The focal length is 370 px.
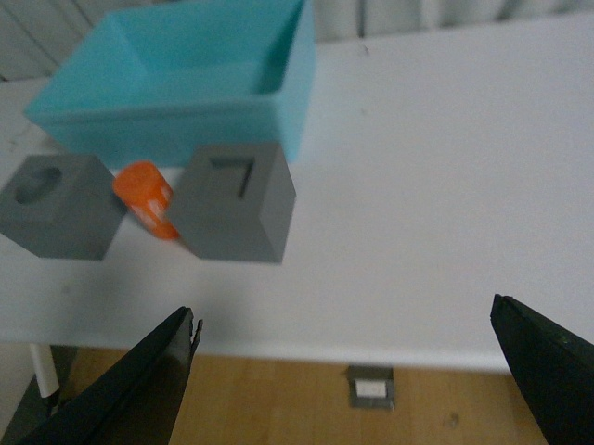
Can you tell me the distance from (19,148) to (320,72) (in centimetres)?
48.6

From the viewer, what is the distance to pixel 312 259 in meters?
0.370

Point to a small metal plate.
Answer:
(371, 386)

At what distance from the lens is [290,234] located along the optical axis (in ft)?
1.288

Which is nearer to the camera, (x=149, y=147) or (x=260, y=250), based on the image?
(x=260, y=250)

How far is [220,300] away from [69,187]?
0.192 m

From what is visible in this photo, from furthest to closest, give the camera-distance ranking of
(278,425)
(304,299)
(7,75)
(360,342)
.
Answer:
1. (278,425)
2. (7,75)
3. (304,299)
4. (360,342)

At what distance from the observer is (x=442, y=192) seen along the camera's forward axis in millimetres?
387

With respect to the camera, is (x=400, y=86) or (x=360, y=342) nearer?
(x=360, y=342)

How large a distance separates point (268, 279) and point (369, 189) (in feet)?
0.485

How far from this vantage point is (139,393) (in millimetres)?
72

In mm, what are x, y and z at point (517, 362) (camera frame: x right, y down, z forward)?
(54, 33, 89)

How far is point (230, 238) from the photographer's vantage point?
0.343 meters

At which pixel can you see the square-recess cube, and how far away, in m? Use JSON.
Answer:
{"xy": [233, 203], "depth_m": 0.321}

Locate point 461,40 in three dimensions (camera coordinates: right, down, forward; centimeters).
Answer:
(23.5, -26.8, 52.5)

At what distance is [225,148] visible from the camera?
0.365m

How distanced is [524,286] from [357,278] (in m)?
0.143

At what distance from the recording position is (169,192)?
381 millimetres

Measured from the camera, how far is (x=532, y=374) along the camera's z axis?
0.084 meters
